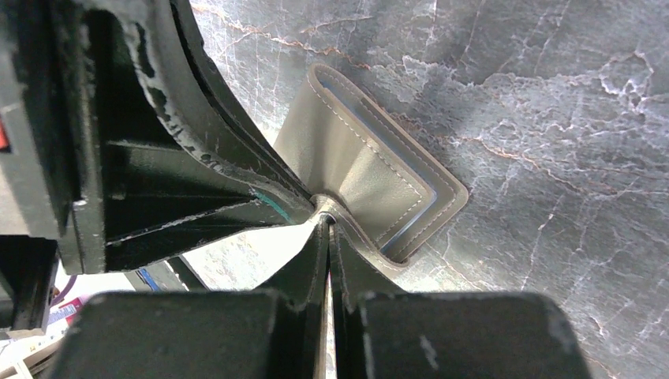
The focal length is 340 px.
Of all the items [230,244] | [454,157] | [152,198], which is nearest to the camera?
[152,198]

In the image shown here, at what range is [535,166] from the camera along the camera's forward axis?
0.111 meters

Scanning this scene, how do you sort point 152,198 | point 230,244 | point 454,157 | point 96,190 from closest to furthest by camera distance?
1. point 96,190
2. point 152,198
3. point 454,157
4. point 230,244

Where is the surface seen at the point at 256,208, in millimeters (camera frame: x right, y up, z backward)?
(-29, -6, -129)

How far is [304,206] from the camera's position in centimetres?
13.9

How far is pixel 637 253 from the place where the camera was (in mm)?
101

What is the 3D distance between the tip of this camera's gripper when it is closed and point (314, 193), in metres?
0.018

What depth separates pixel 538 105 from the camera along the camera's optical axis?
105 mm

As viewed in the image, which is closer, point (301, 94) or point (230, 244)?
point (301, 94)

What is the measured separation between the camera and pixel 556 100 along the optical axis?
102 millimetres

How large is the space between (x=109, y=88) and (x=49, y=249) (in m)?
0.058

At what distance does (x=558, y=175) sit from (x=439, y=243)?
51 mm

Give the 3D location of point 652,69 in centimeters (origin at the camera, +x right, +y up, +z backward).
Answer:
(8.2, 3.1, -8.7)

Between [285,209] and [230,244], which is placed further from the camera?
[230,244]

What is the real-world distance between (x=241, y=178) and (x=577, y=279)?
11.5 cm

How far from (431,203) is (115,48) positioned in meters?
0.103

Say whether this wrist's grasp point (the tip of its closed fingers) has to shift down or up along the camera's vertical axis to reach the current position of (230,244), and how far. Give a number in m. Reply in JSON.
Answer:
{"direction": "down", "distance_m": 0.022}

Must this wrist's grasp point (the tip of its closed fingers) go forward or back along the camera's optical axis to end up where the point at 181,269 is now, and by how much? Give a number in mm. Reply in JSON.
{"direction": "forward", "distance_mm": 170}

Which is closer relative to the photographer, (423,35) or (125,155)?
(125,155)

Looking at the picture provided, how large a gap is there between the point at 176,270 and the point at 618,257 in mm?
329

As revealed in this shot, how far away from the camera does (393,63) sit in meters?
0.129

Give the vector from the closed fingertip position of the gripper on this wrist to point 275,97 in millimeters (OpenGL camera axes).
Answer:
(-28, 64, -22)

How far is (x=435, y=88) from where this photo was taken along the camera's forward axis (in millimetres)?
122

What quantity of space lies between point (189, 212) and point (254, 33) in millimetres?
101

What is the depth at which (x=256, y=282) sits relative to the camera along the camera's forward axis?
24.2 cm

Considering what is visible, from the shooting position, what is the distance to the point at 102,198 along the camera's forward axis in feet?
0.241

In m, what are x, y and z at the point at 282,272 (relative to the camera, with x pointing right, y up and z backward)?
(-0.013, -0.022, -0.090)
